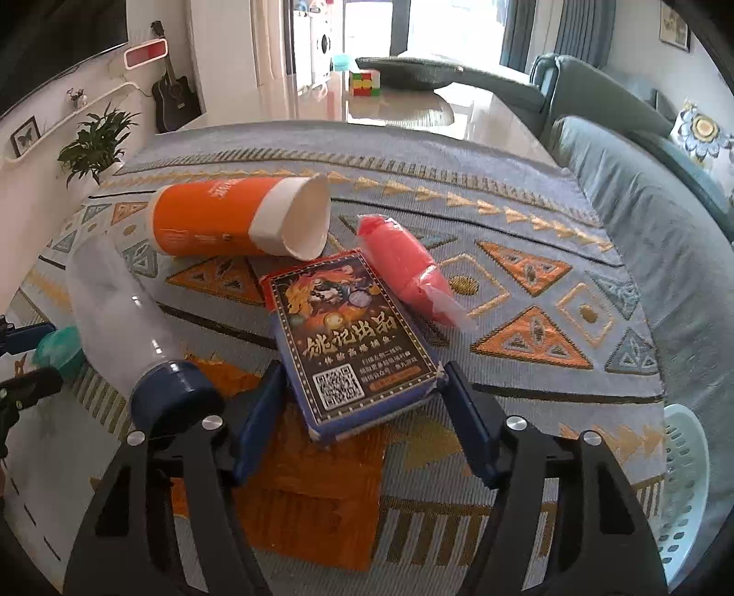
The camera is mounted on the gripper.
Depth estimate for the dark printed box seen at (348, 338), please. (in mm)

116 mm

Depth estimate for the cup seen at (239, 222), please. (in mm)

122 mm

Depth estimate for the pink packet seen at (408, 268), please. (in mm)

121 mm

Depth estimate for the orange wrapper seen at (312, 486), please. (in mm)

92 mm

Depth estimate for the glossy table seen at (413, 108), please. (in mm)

403 mm

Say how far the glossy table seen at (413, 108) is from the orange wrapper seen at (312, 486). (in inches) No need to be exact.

20 in

